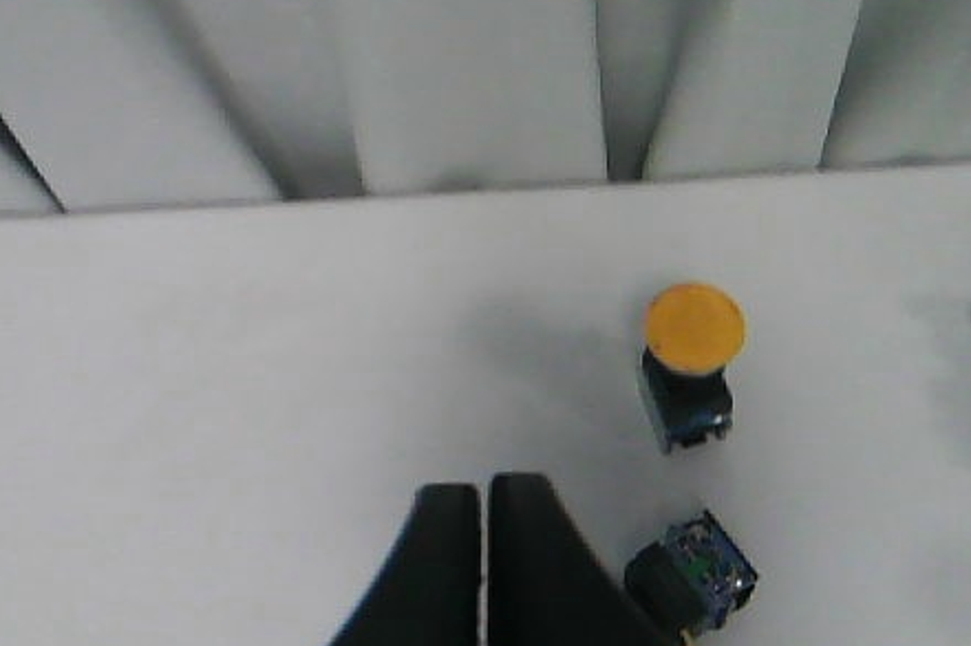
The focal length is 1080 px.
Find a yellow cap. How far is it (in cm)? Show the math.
Pixel: (696, 329)
Edges: (660, 294), (727, 361)
Size in the image = sqrt((727 - 660)^2 + (361 - 294)^2) = 95 px
Real size: about 3.7 cm
Depth = focal length * real size / size in the image = 1080 * 3.7 / 95 = 42.1 cm
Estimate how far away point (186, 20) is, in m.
0.465
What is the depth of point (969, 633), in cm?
42.1
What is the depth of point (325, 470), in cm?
48.1
